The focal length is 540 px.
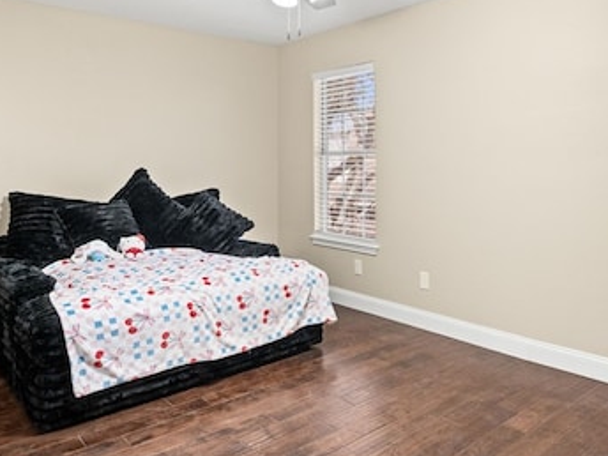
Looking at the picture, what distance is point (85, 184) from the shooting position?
454cm

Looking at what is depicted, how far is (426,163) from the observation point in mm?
4056

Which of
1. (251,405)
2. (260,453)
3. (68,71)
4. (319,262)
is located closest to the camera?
(260,453)

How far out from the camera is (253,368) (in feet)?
11.6

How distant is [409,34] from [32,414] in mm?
3438

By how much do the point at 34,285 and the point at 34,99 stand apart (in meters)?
1.94

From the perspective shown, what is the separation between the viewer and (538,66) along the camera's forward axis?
10.6 feet

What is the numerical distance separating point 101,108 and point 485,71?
3107 millimetres

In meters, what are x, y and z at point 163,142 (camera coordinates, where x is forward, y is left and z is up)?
(4.93, 1.26, 0.79)

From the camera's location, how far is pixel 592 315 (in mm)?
3119

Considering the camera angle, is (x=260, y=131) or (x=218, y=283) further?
(x=260, y=131)

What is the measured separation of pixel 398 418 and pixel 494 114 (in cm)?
206

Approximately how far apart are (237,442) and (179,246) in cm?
211

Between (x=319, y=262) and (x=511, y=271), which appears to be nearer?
(x=511, y=271)

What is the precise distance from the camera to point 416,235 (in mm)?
4215

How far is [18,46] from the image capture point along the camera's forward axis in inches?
163

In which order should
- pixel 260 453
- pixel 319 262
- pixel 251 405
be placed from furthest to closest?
pixel 319 262 → pixel 251 405 → pixel 260 453

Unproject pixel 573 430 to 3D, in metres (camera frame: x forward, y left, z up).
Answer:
(2.57, -1.29, -0.96)

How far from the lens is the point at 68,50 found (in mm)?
4340

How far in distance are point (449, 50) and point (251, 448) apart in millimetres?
2885

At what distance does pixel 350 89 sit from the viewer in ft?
15.6

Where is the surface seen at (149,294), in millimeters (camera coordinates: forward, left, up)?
(3101, 837, -349)

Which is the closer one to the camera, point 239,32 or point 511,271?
point 511,271
